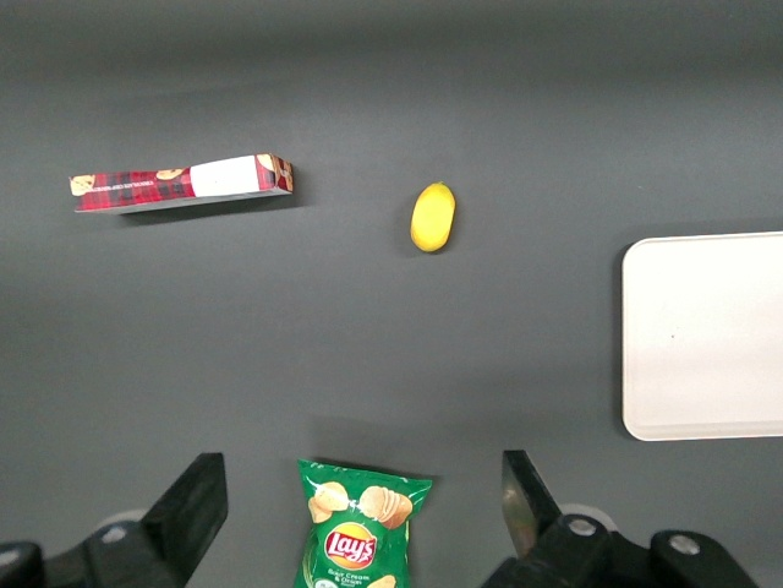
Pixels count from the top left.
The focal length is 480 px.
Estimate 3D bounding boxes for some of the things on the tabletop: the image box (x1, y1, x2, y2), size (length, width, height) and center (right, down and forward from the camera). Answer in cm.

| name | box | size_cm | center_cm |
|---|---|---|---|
| red cookie box | [70, 153, 294, 213] | [24.4, 4.7, 8.6] | [-24.1, -12.8, 57.8] |
| yellow lemon | [411, 183, 455, 252] | [8.0, 4.8, 4.1] | [5.0, -9.5, 59.3] |

